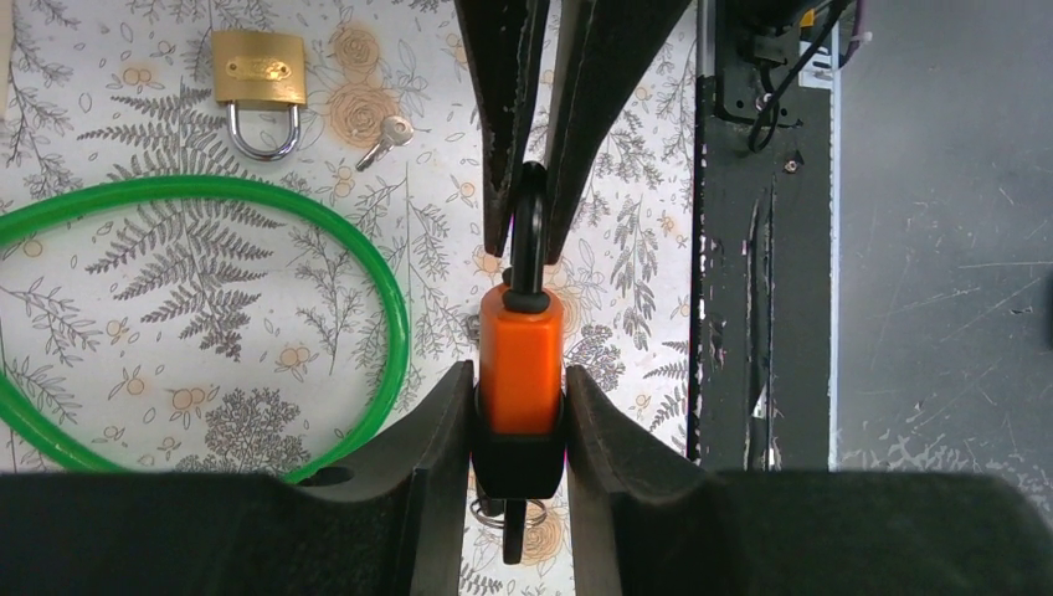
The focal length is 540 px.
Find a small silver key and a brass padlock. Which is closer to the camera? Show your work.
Small silver key: pixel (396, 129), depth ≈ 33.5 cm
Brass padlock: pixel (257, 58), depth ≈ 29.8 cm
Comparison: 29.8 < 33.5
Closer to the camera: brass padlock
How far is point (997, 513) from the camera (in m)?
0.033
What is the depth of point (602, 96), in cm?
9.6
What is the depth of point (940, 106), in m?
0.467
